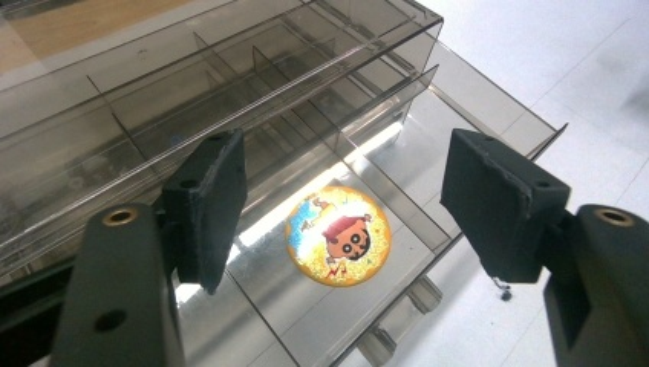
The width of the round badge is 1.6 inches.
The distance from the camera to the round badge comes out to 5.3 inches.
